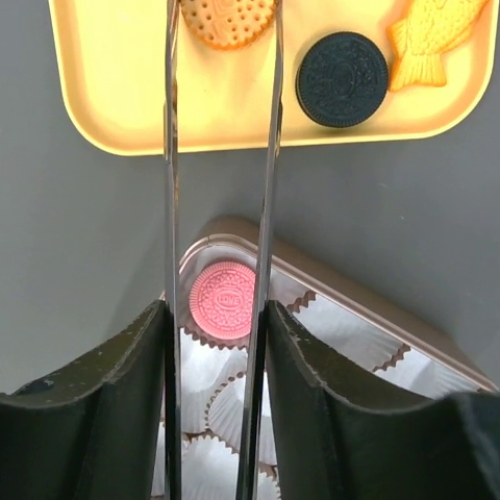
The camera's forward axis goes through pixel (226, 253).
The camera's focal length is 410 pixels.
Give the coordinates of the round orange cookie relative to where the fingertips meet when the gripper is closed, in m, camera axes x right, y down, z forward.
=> 0.004, -0.138, 0.055
